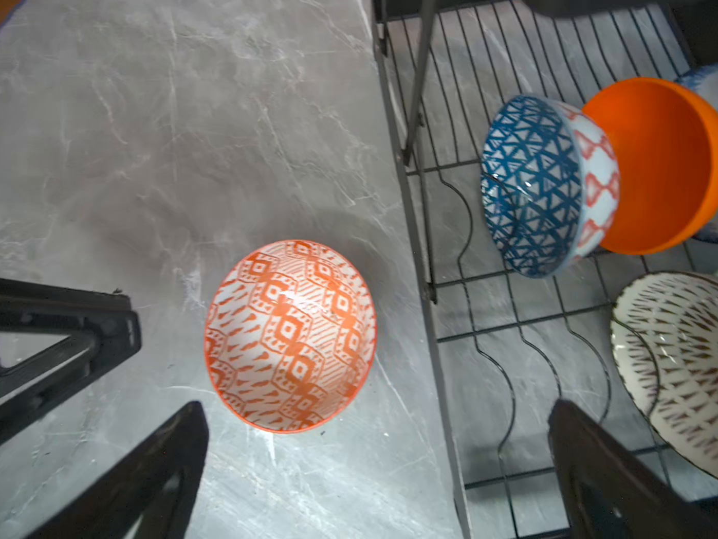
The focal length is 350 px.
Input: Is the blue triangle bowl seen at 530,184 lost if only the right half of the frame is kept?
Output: no
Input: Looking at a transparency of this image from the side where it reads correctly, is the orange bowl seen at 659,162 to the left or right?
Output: right
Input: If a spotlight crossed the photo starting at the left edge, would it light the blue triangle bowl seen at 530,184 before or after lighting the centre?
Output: after
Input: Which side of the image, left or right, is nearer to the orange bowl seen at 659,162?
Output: right
